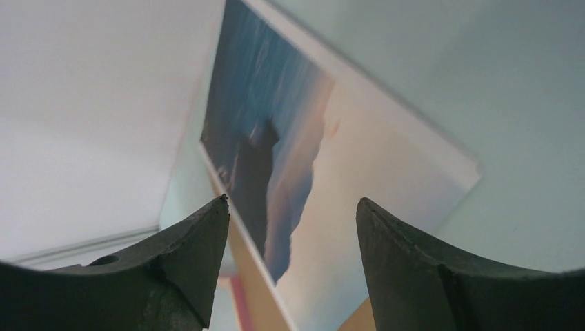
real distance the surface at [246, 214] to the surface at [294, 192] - 0.13 metres
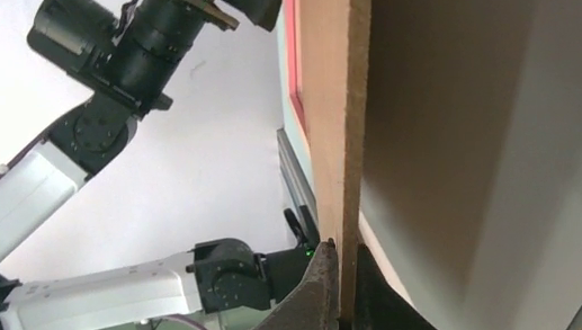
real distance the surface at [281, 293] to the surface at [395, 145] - 0.34 metres
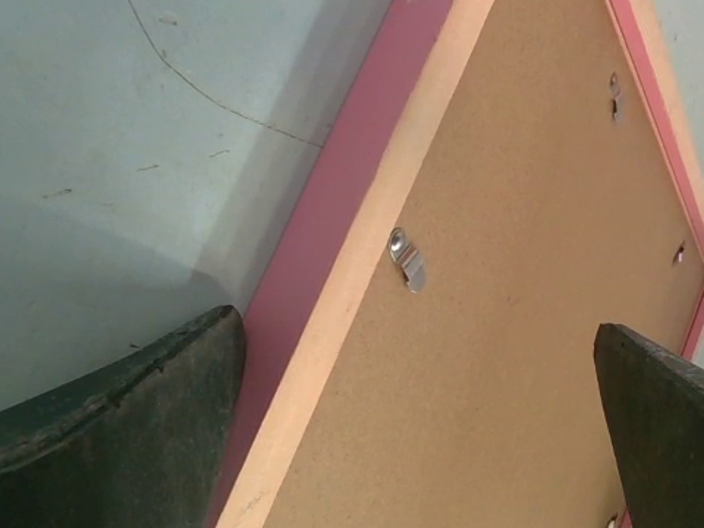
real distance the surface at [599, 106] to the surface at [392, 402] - 0.16 metres
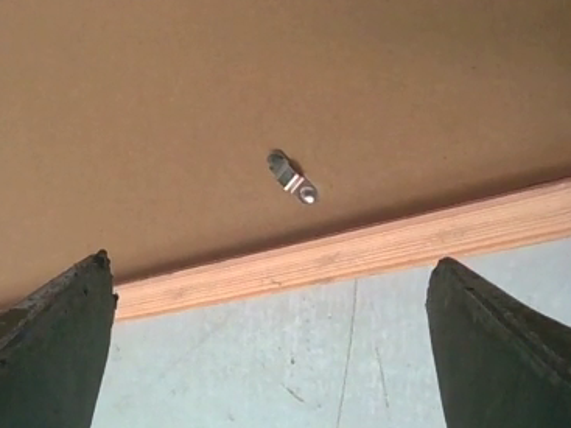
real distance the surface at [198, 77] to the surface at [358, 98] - 0.07 metres
